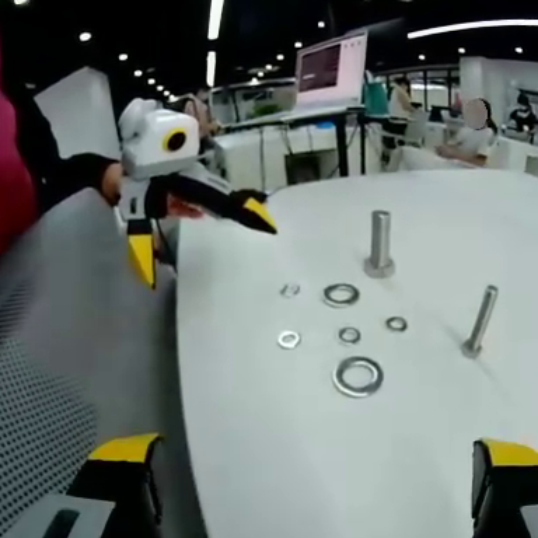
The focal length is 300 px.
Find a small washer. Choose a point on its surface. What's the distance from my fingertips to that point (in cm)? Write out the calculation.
Where the fingertips would meet: pixel (314, 449), depth ≈ 12.5 cm
Small washer: pixel (341, 293), depth ≈ 28.8 cm
Ahead = object depth - fingertip depth = 28.8 - 12.5 = 16.3 cm
Right of the fingertips ≈ 3.0 cm
Down from the fingertips ≈ -8.1 cm
Distance = √(ahead² + right² + down²) = √(16.3² + 3.0² + (-8.1)²) = 18.4 cm
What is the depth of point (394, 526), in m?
0.124
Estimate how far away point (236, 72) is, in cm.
351.2
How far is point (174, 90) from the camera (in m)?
3.418
